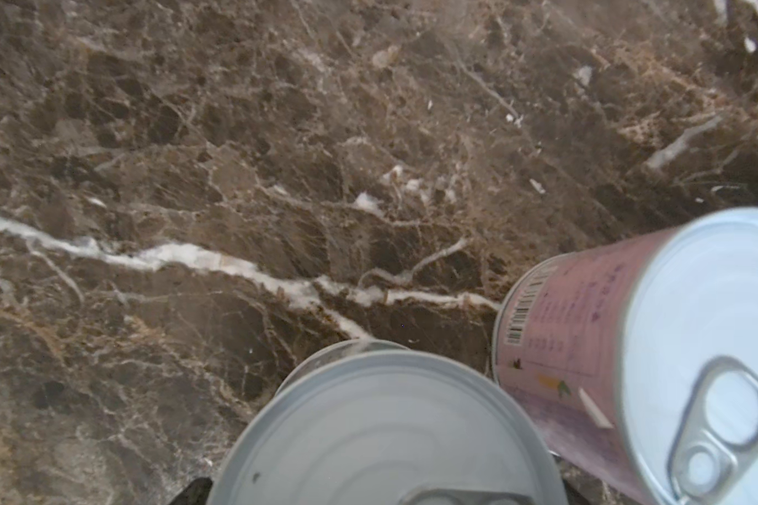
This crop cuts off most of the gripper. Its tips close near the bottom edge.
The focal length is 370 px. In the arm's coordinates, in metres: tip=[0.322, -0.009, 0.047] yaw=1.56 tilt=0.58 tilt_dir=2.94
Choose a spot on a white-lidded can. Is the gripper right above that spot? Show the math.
White-lidded can: pixel (367, 475)
Where the gripper would land: (372, 503)
Offset right in the image: about -0.003 m
Offset up in the image: about 0.014 m
Image right, in the arm's axes = (cos(yaw), sin(yaw)) = (cos(1.56), sin(1.56)) = (0.011, 1.000)
Image up, in the arm's axes = (-sin(yaw), cos(yaw)) = (-1.000, 0.011)
Move = offset right * image right + offset up * image up = -0.003 * (0.011, 1.000) + 0.014 * (-1.000, 0.011) = (-0.014, -0.003) m
Goal = tip + move = (0.322, -0.009) + (-0.014, -0.003) = (0.308, -0.012) m
Distance to move = sqrt((-0.014)^2 + (-0.003)^2) = 0.014 m
Lined up (within 0.02 m)? 0.014 < 0.02, so yes
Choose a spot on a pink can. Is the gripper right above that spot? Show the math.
Pink can: pixel (745, 382)
Where the gripper would land: (372, 503)
Offset right in the image: about 0.086 m
Offset up in the image: about 0.029 m
Image right, in the arm's axes = (cos(yaw), sin(yaw)) = (cos(1.56), sin(1.56)) = (0.011, 1.000)
Image up, in the arm's axes = (-sin(yaw), cos(yaw)) = (-1.000, 0.011)
Move = offset right * image right + offset up * image up = 0.086 * (0.011, 1.000) + 0.029 * (-1.000, 0.011) = (-0.028, 0.086) m
Goal = tip + move = (0.322, -0.009) + (-0.028, 0.086) = (0.294, 0.077) m
Distance to move = sqrt((-0.028)^2 + 0.086^2) = 0.090 m
Lined up (within 0.02 m)? 0.090 >= 0.02, so no
